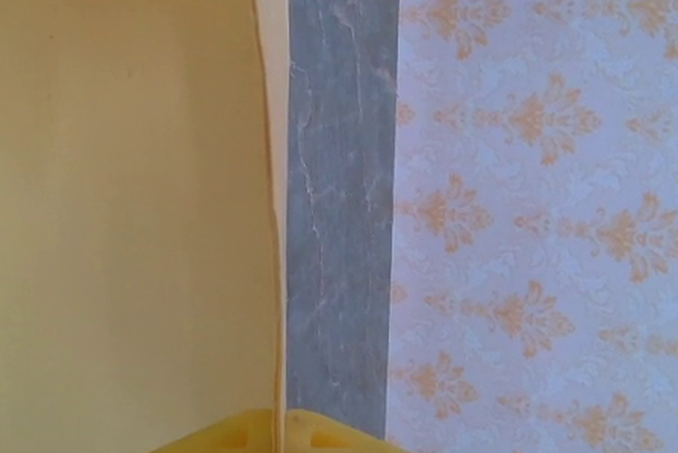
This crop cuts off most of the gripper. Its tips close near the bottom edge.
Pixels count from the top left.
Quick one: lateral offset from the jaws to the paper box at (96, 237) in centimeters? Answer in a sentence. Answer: My estimate is 5.1 cm left.
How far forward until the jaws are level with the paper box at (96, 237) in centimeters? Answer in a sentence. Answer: I'd say 7.2 cm.
